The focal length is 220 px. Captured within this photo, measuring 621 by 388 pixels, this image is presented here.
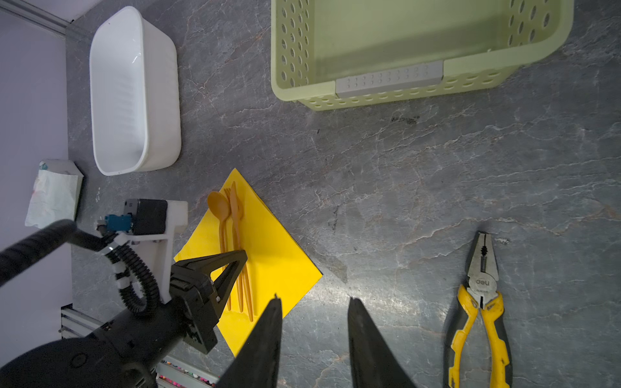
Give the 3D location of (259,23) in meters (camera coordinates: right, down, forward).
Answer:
(-0.079, -0.223, 0.317)

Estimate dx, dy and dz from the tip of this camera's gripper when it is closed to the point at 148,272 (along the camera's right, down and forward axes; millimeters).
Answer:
(-138, 17, 88)

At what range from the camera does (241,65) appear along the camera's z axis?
332mm

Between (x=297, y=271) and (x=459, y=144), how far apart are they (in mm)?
234

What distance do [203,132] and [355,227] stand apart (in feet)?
0.95

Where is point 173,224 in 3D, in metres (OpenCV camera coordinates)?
(-0.139, 0.035, 0.215)

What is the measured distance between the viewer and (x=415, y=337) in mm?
236

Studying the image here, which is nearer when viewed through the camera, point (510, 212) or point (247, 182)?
point (510, 212)

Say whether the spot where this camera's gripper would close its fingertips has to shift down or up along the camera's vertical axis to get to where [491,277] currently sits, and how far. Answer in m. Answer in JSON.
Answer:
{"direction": "down", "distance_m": 0.026}

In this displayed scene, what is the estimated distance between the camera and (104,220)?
0.18 m

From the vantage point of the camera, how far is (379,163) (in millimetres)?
250

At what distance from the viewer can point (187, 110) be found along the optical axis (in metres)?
0.38

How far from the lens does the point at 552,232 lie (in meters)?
0.19

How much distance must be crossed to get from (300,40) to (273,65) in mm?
65

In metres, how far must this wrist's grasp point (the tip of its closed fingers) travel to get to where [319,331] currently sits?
0.23

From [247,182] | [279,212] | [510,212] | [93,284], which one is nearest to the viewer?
[510,212]

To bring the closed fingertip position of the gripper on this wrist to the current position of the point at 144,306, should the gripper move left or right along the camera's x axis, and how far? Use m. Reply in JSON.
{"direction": "left", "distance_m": 0.146}

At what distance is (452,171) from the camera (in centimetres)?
22.1

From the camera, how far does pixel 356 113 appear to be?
0.851 ft

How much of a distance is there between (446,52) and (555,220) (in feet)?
0.57

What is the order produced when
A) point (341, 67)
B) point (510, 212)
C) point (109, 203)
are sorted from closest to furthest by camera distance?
point (510, 212)
point (341, 67)
point (109, 203)

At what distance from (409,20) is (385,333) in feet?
1.06

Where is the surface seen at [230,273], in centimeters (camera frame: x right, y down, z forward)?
(-10.8, 10.5, 28.2)

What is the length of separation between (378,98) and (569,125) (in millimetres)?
161

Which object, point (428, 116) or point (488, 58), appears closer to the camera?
point (488, 58)

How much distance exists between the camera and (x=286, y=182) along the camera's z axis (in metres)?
0.30

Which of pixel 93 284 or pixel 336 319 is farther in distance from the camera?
pixel 93 284
